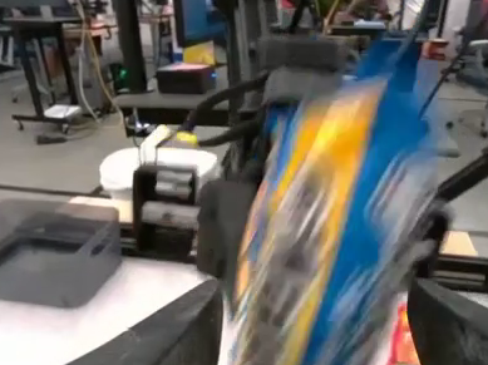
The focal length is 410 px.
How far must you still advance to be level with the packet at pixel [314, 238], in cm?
0.5 cm
